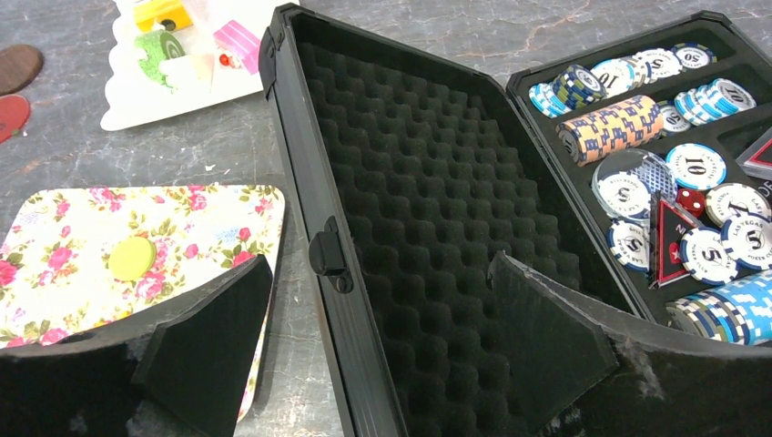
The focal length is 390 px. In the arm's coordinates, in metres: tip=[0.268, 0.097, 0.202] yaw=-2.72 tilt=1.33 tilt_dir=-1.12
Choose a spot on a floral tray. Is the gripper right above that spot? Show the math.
Floral tray: at (210, 225)
Where the gripper would land: (392, 291)
Offset right in the picture ≈ -0.198 m
Offset up in the picture ≈ 0.113 m
Picture right, in the arm's axes = (cos(yaw), sin(yaw)) = (cos(-2.72), sin(-2.72)) = (-0.912, -0.409)
Picture up, in the arm's axes = (-sin(yaw), cos(yaw)) = (0.409, -0.912)
Move = offset right × picture right + offset up × picture up = -0.198 × (-0.912, -0.409) + 0.113 × (0.409, -0.912) = (0.227, -0.022) m
New position = tip + move = (0.268, 0.097) + (0.227, -0.022) = (0.495, 0.075) m
Distance to move = √(0.227² + (-0.022)²) = 0.228 m
Lined up (within 0.02 m)? 0.228 ≥ 0.02, so no
